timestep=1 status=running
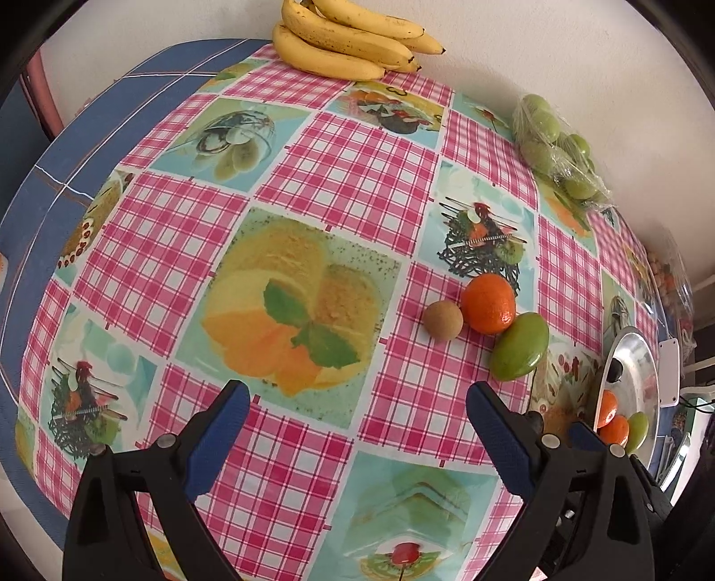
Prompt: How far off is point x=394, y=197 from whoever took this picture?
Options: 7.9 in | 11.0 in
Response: 7.9 in

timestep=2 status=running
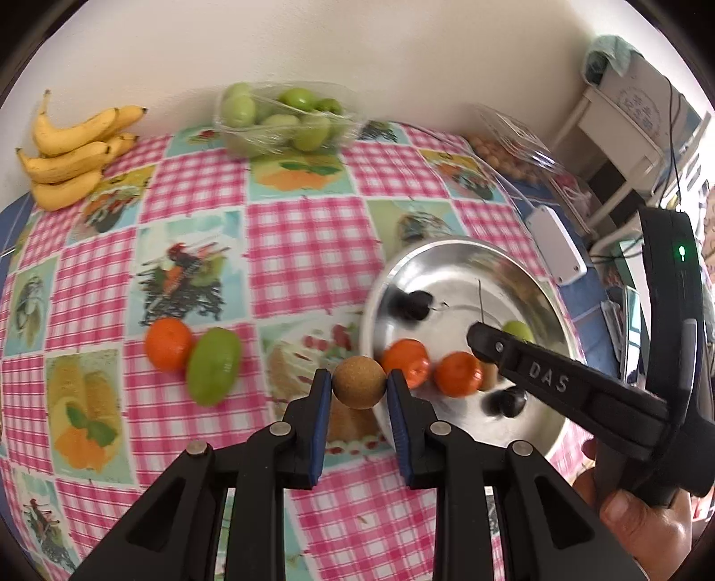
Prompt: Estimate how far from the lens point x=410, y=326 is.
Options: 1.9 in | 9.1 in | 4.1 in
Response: 9.1 in

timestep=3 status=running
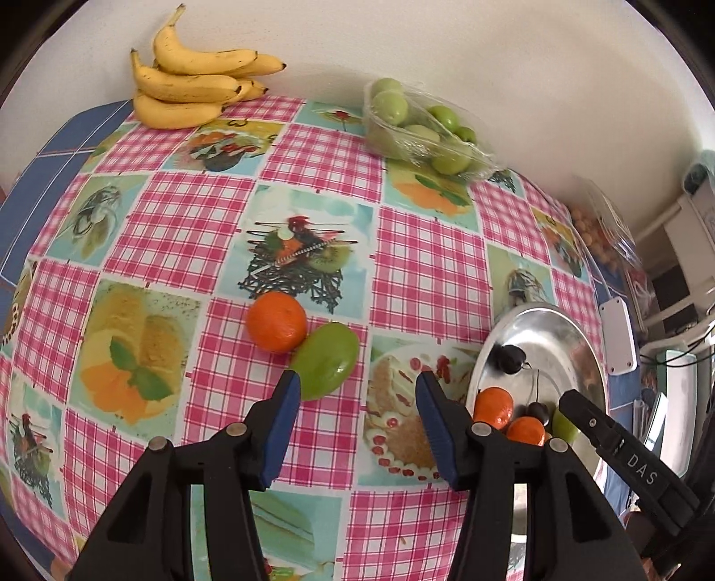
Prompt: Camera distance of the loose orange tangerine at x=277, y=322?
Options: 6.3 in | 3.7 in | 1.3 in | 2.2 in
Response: 6.3 in

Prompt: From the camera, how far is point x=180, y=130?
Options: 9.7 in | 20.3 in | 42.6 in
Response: 9.7 in

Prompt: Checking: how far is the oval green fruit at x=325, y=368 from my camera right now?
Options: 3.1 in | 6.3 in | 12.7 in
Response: 6.3 in

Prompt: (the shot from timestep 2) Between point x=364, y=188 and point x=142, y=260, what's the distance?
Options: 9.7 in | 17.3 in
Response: 9.7 in

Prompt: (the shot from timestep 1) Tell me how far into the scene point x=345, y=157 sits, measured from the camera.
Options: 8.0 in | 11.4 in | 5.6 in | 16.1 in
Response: 8.0 in

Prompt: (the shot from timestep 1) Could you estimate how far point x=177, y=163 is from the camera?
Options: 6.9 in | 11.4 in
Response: 6.9 in

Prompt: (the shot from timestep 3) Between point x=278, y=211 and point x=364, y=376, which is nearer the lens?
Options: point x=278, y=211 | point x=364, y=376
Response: point x=364, y=376

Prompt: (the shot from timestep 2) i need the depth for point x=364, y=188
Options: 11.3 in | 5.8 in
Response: 11.3 in

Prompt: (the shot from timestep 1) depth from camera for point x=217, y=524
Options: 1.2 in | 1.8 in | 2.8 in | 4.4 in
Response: 4.4 in

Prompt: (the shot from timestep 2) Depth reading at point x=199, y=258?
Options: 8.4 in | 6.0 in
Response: 8.4 in

